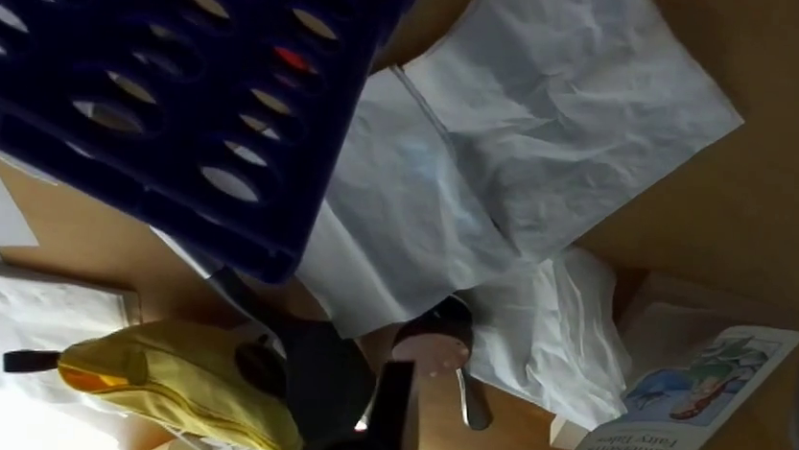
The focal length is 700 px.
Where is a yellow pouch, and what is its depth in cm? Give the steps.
Location: (158, 367)
Edges: (72, 346), (283, 401)
Size in the image = sqrt((283 - 72)^2 + (401 - 346)^2) = 218 px
Actual size: about 16.6 cm
Depth = focal length * actual size / size in the image = 700 * 16.6 / 218 = 53.3 cm
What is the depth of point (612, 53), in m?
0.402
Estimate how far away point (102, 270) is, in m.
0.539
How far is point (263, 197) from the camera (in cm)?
20.7
